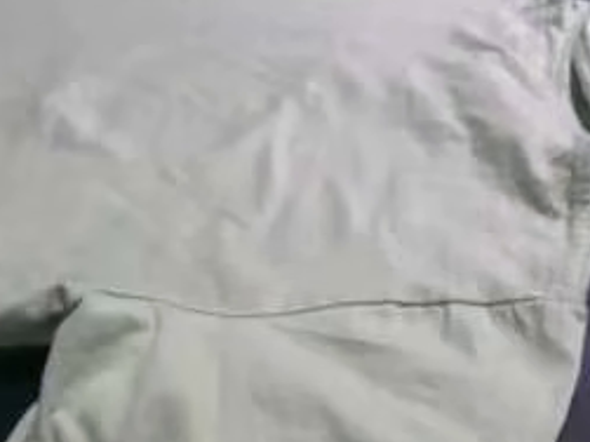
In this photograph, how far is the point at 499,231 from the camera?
1.041 feet

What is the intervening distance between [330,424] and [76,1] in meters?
0.457

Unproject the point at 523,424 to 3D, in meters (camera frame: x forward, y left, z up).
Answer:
(0.242, -0.074, -0.066)

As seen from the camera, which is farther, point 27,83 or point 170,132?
point 27,83

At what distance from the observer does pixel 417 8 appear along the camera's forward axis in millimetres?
518

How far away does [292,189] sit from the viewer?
37.2 cm

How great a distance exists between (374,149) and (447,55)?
0.106m

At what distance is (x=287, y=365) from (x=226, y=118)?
19.3 centimetres

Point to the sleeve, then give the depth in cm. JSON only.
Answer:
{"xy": [290, 422], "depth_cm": 26.3}

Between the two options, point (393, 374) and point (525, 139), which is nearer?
point (393, 374)

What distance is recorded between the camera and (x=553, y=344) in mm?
264

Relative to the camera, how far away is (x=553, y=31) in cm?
46.3

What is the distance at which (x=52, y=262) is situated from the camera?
35.6 centimetres

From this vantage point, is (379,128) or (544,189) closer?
(544,189)

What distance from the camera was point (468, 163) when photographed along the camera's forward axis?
36.0cm

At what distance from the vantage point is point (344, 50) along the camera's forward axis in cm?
48.6

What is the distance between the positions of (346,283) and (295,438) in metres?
0.074

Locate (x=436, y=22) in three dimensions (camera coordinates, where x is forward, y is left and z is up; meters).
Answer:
(0.498, -0.090, 0.126)
